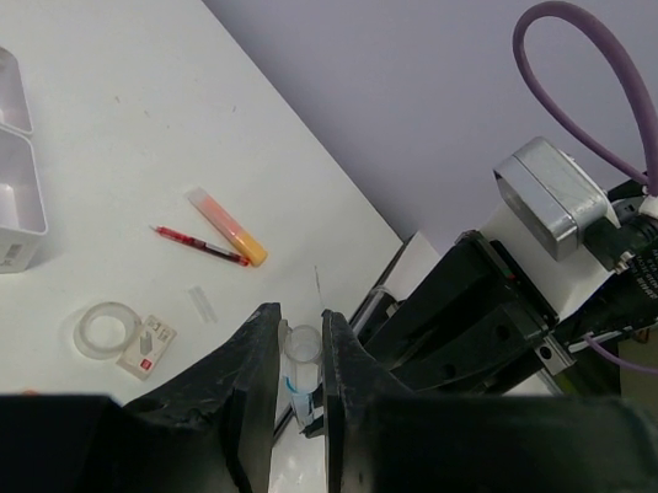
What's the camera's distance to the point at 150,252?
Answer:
Around 20 inches
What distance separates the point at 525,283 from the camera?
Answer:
Around 9 inches
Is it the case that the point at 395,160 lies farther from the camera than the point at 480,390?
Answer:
Yes
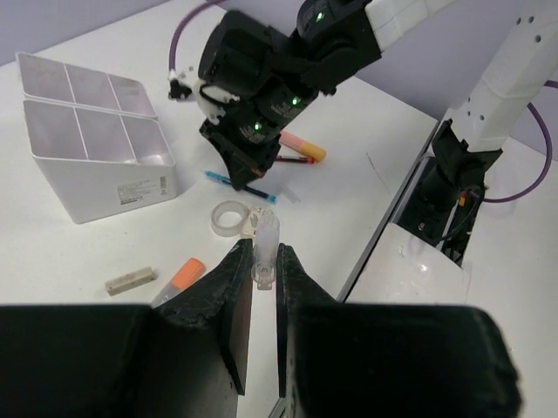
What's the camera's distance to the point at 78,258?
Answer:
Around 17 inches
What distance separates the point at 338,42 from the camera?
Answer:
Around 12 inches
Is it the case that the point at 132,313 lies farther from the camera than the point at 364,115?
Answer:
No
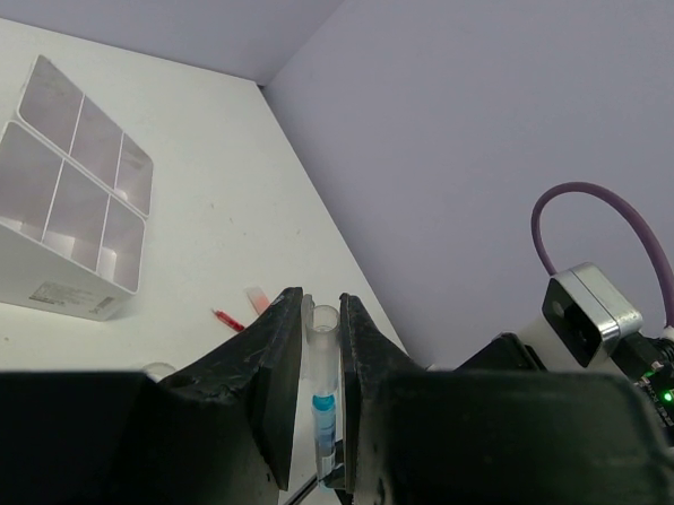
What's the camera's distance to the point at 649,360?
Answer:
Around 8 inches
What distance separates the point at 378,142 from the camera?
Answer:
Around 34 inches
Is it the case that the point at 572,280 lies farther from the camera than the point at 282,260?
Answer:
No
